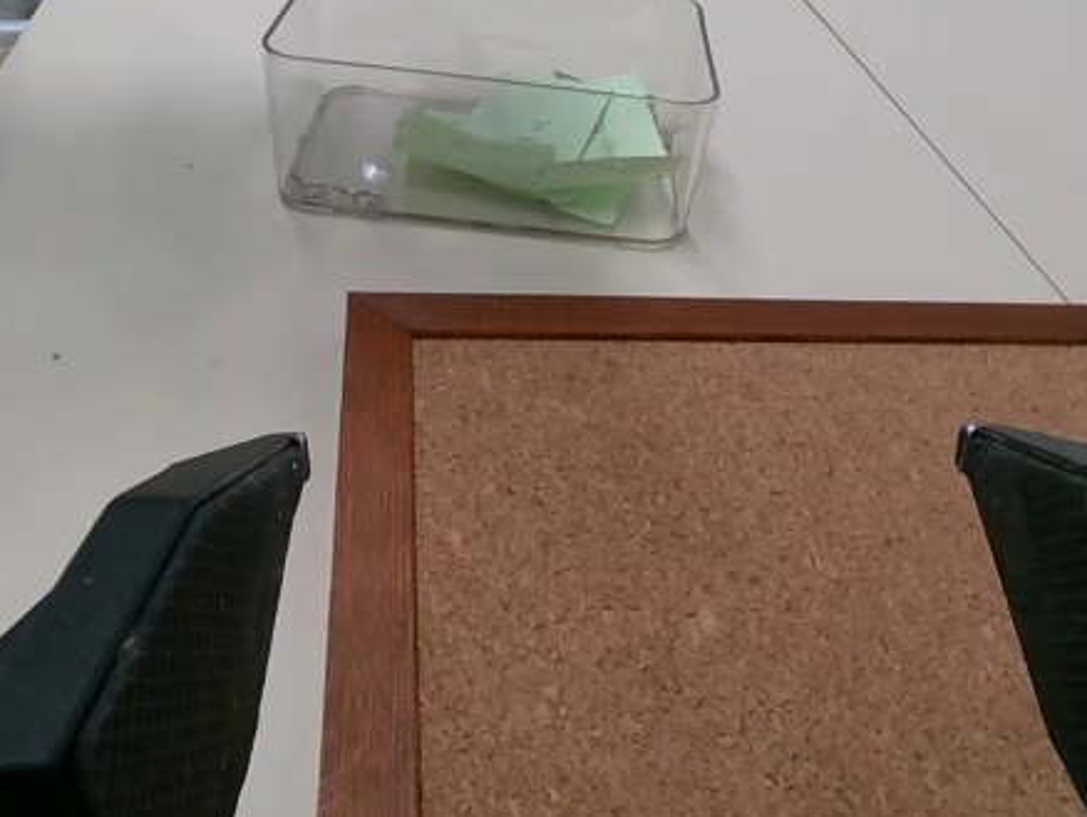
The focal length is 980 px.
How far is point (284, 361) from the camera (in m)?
0.268
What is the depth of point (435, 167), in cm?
34.2
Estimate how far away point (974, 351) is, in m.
0.289
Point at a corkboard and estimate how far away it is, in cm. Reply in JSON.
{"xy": [708, 701], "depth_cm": 19.2}
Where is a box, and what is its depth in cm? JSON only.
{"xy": [470, 98], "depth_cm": 32.6}
